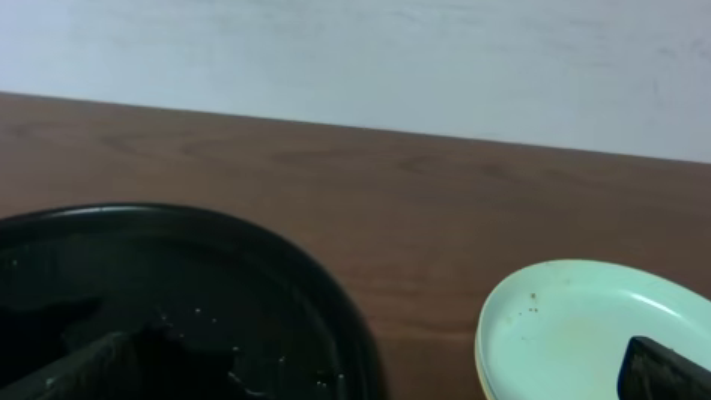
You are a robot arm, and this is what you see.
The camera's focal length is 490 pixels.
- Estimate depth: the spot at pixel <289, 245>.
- 371 mm
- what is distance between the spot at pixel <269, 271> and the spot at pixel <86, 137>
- 315 mm
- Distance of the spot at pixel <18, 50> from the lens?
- 599 mm
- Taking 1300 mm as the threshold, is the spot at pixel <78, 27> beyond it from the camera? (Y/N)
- N
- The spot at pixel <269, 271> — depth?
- 360 mm
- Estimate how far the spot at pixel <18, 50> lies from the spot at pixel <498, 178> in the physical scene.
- 586 mm
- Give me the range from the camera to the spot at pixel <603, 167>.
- 560 mm
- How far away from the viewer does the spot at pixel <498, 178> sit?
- 518 mm
